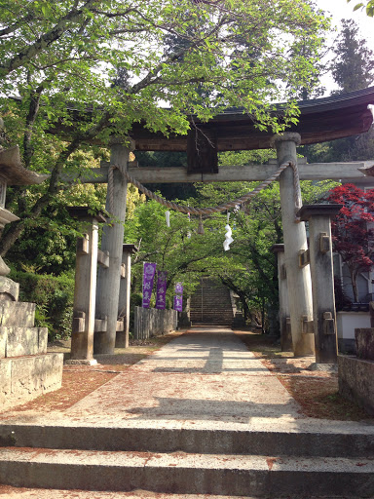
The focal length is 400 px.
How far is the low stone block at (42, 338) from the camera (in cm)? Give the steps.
Endpoints: (42, 327), (42, 353)
True span ≈ 34.7 cm
Span in the image = 353 − 327 = 26 px
Depth = focal length × true span ÷ span in the image = 400 × 34.7 ÷ 26 = 533.8 cm
